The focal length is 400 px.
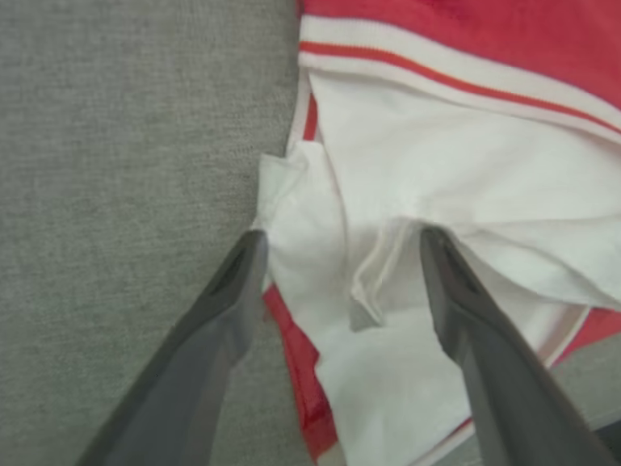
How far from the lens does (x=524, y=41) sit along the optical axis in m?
0.14

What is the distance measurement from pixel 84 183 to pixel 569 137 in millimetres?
161

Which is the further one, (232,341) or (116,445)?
(232,341)

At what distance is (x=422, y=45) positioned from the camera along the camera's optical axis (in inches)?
5.03

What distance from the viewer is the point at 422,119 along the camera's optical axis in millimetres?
129

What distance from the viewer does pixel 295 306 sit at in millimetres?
120

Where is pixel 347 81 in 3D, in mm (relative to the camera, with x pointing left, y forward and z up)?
(-12, 126, 50)

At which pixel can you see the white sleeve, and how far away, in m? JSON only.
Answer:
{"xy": [500, 181], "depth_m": 0.123}

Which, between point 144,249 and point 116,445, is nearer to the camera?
point 116,445

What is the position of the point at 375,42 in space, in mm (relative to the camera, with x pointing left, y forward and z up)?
(-21, 124, 62)

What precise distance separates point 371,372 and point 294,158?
0.233ft

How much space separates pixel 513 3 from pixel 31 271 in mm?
183

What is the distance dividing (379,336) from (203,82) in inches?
3.95

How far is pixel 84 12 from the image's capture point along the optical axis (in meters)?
0.12

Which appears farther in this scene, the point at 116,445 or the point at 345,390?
the point at 345,390

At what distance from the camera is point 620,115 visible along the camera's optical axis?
136mm

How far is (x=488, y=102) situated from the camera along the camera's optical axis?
0.13 meters

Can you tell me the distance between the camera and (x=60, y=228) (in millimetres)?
119
